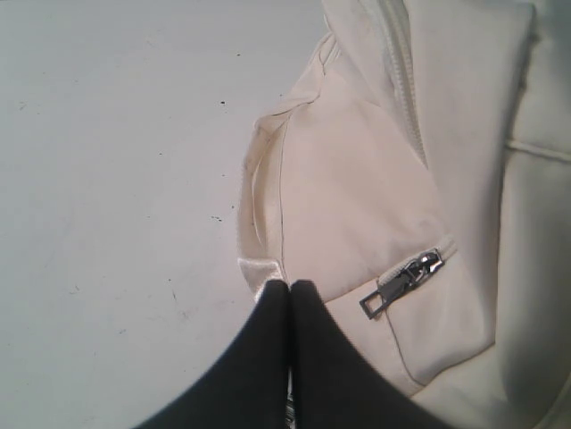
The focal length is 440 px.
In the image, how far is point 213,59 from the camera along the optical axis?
0.509m

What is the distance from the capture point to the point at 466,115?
12.8 centimetres

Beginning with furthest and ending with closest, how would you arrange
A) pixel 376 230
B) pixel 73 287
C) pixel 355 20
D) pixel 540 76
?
pixel 73 287, pixel 376 230, pixel 355 20, pixel 540 76

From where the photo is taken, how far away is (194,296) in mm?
276

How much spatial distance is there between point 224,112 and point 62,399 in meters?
0.278

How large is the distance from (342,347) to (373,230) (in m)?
0.145

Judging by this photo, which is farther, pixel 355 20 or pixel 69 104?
pixel 69 104

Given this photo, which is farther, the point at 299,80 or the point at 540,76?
the point at 299,80

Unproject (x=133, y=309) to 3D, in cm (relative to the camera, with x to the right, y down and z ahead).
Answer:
(-9.2, 7.0, 26.9)

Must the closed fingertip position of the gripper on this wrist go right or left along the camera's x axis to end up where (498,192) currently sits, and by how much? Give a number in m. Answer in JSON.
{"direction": "right", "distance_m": 0.059}

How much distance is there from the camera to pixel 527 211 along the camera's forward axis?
0.403 ft

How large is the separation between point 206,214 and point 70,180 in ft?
0.389

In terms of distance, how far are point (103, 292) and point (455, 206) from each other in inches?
8.86

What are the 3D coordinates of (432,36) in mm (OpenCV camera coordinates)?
(46, -49, 138)

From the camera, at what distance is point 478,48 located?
0.415 ft

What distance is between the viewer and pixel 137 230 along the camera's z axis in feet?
1.036

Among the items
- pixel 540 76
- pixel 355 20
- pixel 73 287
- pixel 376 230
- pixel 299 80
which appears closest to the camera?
pixel 540 76

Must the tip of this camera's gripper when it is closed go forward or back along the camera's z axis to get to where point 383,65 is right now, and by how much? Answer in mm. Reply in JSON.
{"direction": "forward", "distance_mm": 32}

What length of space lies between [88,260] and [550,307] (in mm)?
267

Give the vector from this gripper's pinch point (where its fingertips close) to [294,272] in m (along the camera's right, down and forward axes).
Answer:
(0.004, 0.011, 0.125)

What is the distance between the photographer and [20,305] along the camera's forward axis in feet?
0.892

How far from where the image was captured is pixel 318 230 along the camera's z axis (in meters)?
0.248

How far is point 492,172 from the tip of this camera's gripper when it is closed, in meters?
0.069

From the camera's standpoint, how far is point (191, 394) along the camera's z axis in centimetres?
6.7

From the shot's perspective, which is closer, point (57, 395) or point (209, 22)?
point (57, 395)

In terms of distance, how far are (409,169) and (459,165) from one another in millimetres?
101

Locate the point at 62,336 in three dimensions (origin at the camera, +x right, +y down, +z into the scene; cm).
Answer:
(-12.8, 8.2, 25.7)
